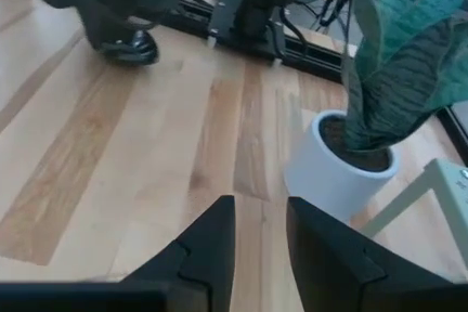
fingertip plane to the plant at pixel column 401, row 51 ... 14.1 centimeters
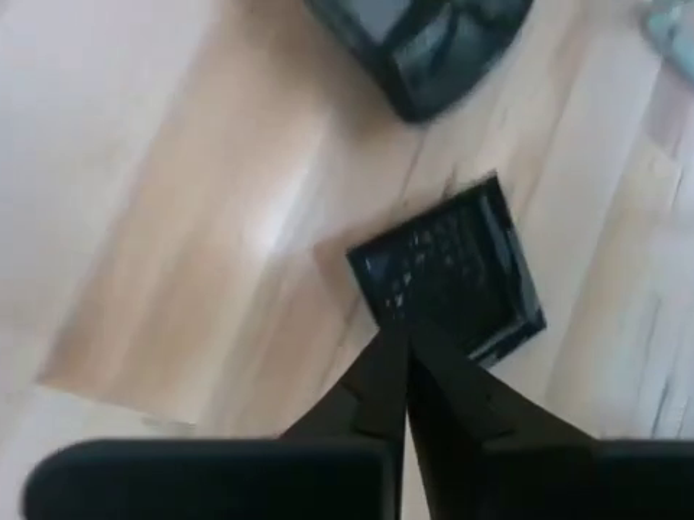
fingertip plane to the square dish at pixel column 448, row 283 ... 6.0 centimeters
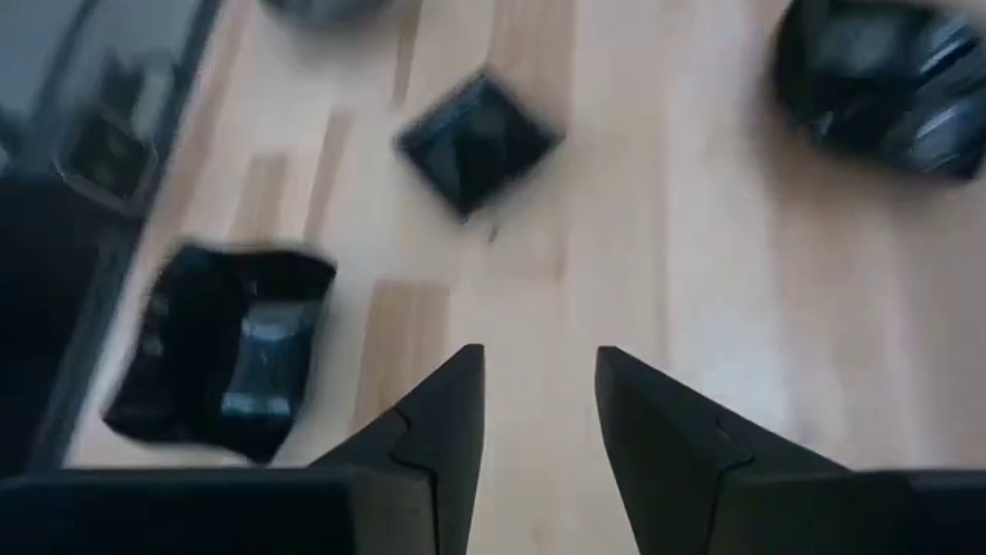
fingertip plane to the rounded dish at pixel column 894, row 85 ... 12.7 centimeters
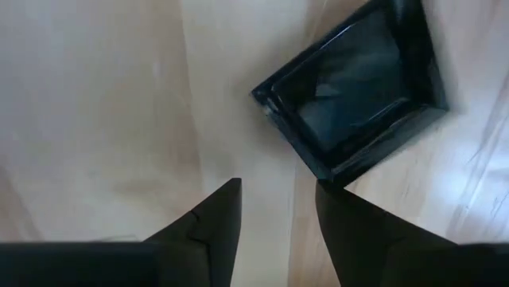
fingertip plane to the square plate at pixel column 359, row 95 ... 1.1 centimeters
